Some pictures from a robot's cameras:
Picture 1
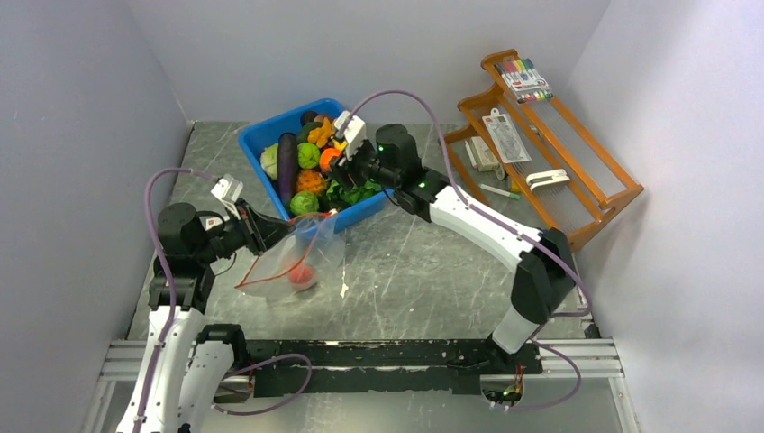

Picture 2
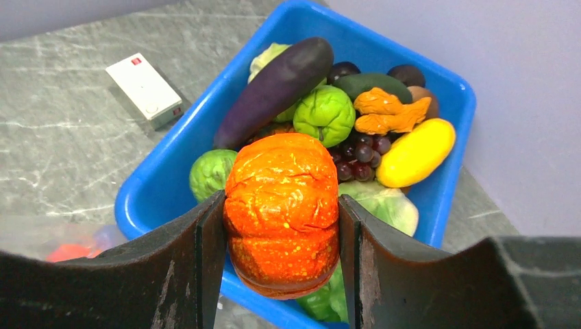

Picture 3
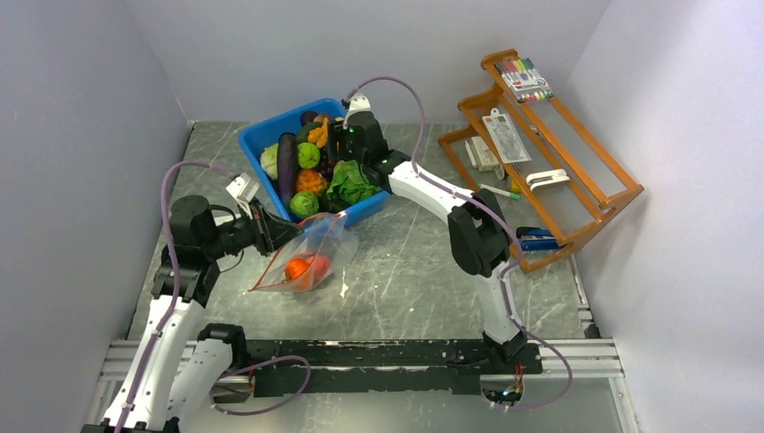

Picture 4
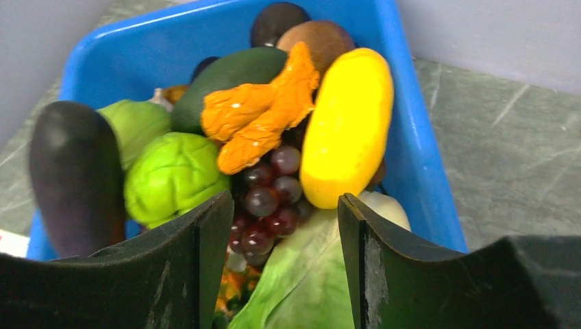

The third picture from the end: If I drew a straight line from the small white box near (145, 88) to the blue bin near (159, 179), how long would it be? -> Best guess: 19.8 centimeters.
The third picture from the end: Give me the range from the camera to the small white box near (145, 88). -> I'd say 43.1 centimeters.
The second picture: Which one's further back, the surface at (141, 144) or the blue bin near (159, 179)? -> Probably the surface at (141, 144).
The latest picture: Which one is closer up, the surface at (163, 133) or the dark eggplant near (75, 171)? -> The nearer one is the dark eggplant near (75, 171).
